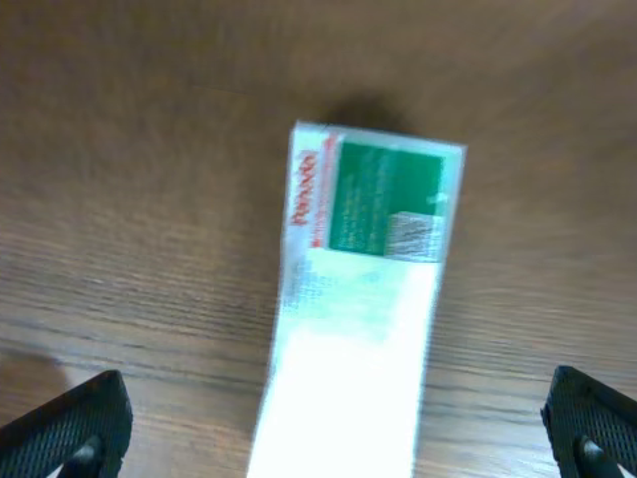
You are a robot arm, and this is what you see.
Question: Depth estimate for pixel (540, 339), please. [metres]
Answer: 0.162 m

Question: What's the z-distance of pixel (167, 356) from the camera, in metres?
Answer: 0.165 m

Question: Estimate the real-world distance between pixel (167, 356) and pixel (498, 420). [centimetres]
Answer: 13.0 cm

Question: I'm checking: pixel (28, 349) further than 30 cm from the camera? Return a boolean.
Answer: False

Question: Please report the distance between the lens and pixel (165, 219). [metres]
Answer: 0.163 m

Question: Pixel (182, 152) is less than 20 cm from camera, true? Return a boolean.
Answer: True

